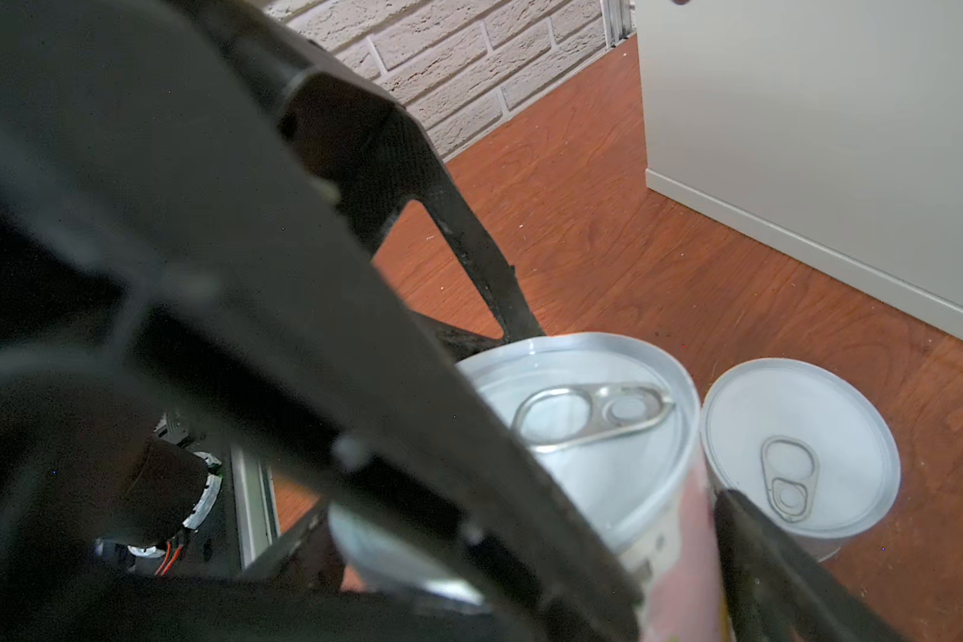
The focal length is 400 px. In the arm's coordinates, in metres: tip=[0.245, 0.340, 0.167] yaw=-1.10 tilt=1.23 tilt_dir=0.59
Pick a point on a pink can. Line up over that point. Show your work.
Pink can: at (599, 451)
Where the gripper would land: (617, 602)
Offset right in the picture ≈ 0.023 m, ignoring height (the point only appears left of the landing spot because of the viewpoint)
Offset up in the picture ≈ 0.001 m
Picture right, in the arm's axes = (cos(yaw), sin(yaw)) = (cos(-1.10), sin(-1.10)) = (0.454, -0.891)
Picture up, in the arm's axes = (-sin(yaw), cos(yaw)) = (0.891, 0.454)
Move = offset right × picture right + offset up × picture up = 0.023 × (0.454, -0.891) + 0.001 × (0.891, 0.454) = (0.011, -0.020) m
Target = tip + move = (0.245, 0.340) + (0.011, -0.020) = (0.256, 0.320) m
Length of the move = √(0.011² + (-0.020)²) = 0.023 m
Lined up to begin with (within 0.02 m)? 0.023 ≥ 0.02, so no
